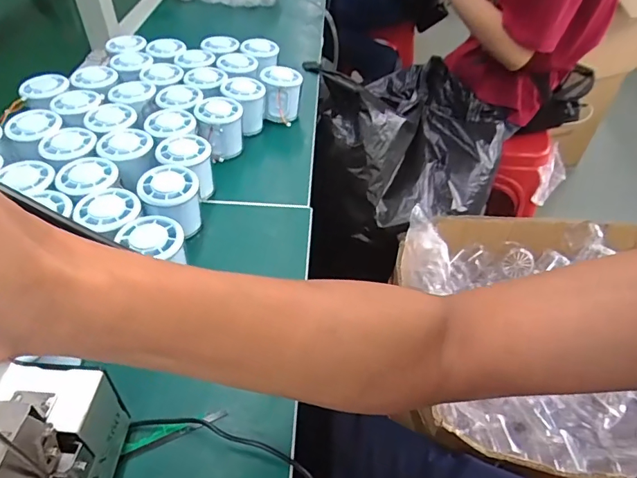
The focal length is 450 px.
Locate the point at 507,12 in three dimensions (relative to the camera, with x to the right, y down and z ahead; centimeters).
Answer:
(33.9, -40.6, 80.3)

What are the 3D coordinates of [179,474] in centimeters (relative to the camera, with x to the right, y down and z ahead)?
(-9.6, 16.3, 31.1)

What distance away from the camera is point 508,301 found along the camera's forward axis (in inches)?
10.63

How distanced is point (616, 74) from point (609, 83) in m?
0.033

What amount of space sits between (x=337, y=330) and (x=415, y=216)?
0.579 m

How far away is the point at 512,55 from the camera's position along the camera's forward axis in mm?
887

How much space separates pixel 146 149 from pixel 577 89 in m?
1.048

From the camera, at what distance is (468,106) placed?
1013mm

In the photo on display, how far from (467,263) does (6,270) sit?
776 millimetres

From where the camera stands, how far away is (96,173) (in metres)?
0.444

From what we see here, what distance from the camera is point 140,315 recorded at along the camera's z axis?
0.558ft

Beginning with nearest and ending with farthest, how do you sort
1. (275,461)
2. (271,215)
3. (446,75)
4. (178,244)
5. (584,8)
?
1. (275,461)
2. (178,244)
3. (271,215)
4. (584,8)
5. (446,75)

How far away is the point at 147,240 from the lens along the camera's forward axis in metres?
0.384

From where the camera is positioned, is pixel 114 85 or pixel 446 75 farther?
pixel 446 75

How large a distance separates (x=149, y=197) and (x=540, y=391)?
0.356 m

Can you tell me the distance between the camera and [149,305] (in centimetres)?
17.1

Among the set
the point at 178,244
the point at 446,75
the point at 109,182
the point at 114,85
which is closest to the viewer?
the point at 178,244

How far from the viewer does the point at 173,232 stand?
0.393 metres

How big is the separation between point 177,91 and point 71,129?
13.4 centimetres

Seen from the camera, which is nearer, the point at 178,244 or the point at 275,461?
the point at 275,461

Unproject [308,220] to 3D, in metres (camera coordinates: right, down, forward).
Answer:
(-0.011, -0.020, 0.497)

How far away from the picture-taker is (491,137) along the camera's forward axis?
0.951 m
